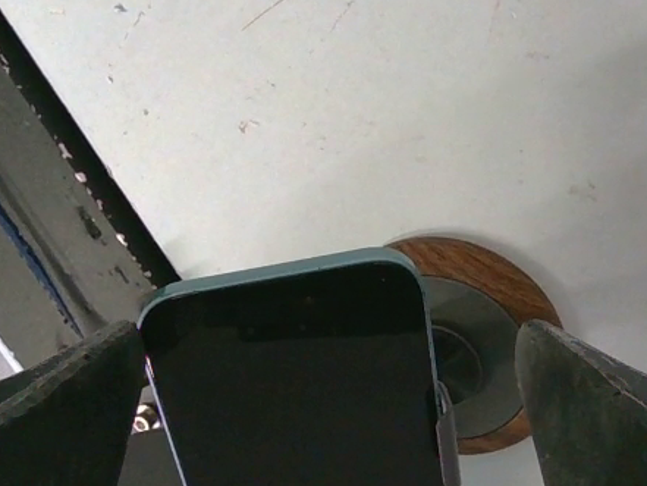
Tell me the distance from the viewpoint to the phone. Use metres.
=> 0.156 m.
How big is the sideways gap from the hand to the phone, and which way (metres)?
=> Left: 0.007 m.
